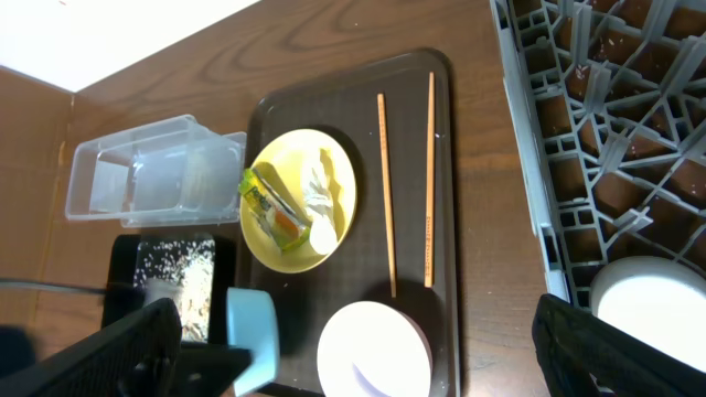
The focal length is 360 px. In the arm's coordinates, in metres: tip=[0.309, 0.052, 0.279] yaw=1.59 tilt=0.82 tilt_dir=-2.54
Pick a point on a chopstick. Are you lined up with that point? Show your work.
Chopstick: pixel (381, 97)
Going straight down, the gripper lands at: (505, 293)
Error right in the image: about -0.120 m
Error up in the image: about 0.228 m
Image right, in the arm's axes = (cos(yaw), sin(yaw)) = (cos(1.59), sin(1.59)) = (-0.019, 1.000)
Image up, in the arm's axes = (-sin(yaw), cos(yaw)) = (-1.000, -0.019)
Move = error right * image right + error up * image up = -0.120 * (-0.019, 1.000) + 0.228 * (-1.000, -0.019) = (-0.226, -0.124) m
Goal = tip + move = (0.309, 0.052) + (-0.226, -0.124) = (0.083, -0.072) m
Length of the move = sqrt((-0.226)^2 + (-0.124)^2) = 0.258 m
Lined up (within 0.02 m)? 0.258 >= 0.02, so no
